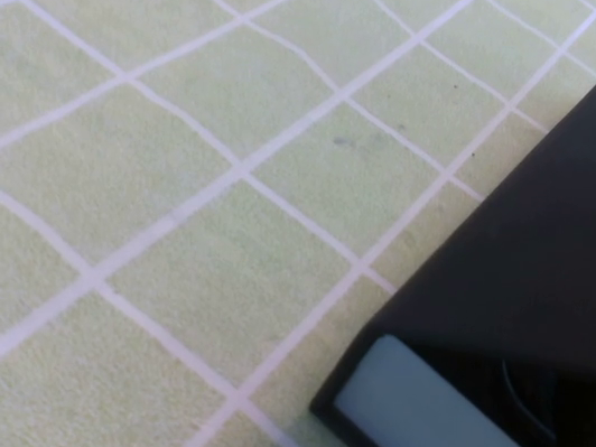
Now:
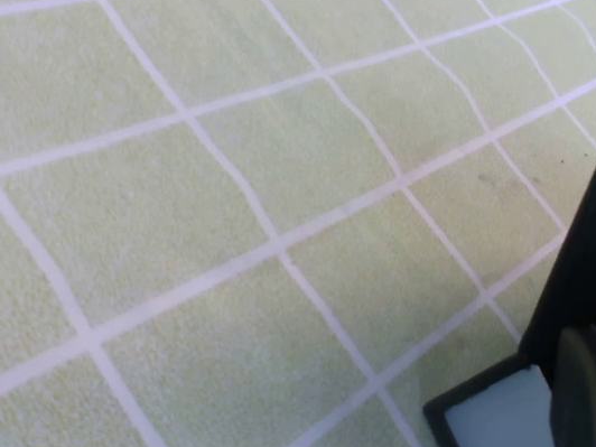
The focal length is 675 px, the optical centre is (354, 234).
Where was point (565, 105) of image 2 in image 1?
[424, 41]
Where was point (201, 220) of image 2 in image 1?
out of view
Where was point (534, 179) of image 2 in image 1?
[400, 127]
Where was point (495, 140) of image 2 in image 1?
[348, 97]
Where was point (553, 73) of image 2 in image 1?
[405, 10]
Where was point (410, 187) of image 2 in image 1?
[253, 173]
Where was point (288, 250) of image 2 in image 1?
[108, 280]
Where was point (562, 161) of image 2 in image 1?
[430, 100]
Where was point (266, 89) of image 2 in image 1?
[57, 111]
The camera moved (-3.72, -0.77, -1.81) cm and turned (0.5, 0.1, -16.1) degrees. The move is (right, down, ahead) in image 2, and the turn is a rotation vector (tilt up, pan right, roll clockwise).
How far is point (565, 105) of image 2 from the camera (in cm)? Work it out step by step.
Same point in image 1: (424, 41)
Lens distortion: small
Corrected for the turn = (424, 41) rotated by (-0.5, -0.1, 16.1) degrees = (472, 74)
Parallax in x = 472 - 565 = -93 px
Pixels from centre = 472 - 354 = 118 px
Depth = (focal length · move right - pixels from centre · move ahead) / parallax = (675 · (-3.72) - 118 · (-1.81)) / (-93) = (-2511 - (-213.58)) / (-93) = -2297.42 / (-93) = 24.7 cm
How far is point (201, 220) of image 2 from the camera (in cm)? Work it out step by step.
Same point in image 1: out of view, so can't triangulate
Depth ≈ 15.3 cm
